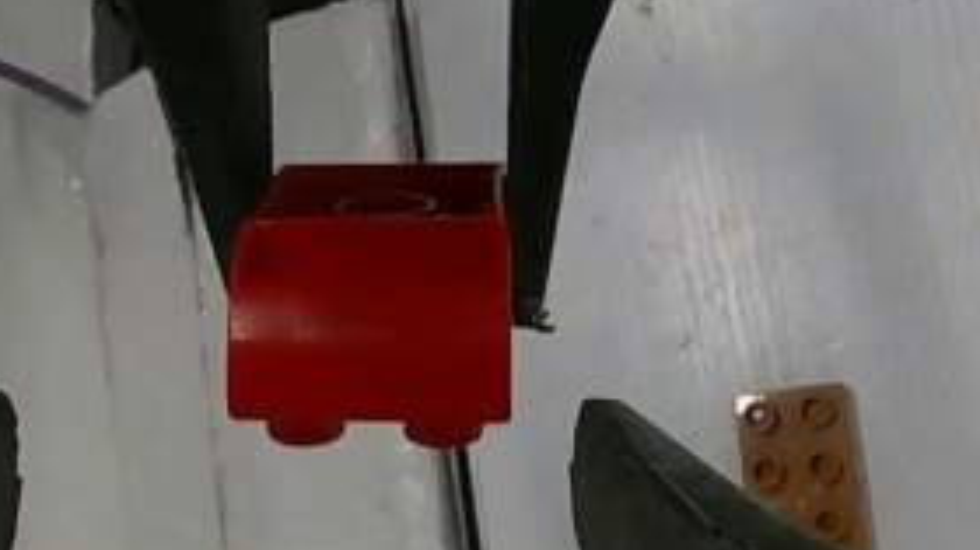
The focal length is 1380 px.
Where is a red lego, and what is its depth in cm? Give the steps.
Pixel: (369, 313)
Opposite edges: (232, 306), (509, 306)
Size in the image = 509 - 232 = 277 px
Real size ≈ 3.1 cm
Depth = focal length * real size / size in the image = 1380 * 3.1 / 277 = 15.4 cm
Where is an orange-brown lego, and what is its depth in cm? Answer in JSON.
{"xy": [796, 432], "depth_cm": 40.3}
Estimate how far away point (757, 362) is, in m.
0.418
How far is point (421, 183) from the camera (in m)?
0.184
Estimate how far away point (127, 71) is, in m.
0.575
